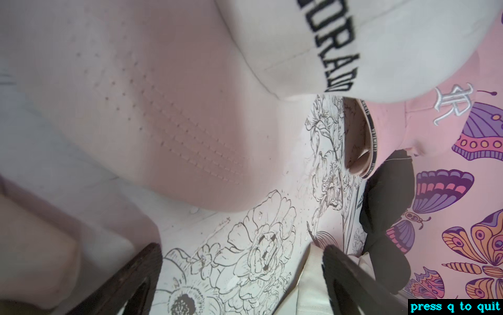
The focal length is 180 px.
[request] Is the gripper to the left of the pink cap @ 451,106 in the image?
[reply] Yes.
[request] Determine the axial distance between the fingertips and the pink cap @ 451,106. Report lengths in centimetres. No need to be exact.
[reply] Approximately 15 centimeters.
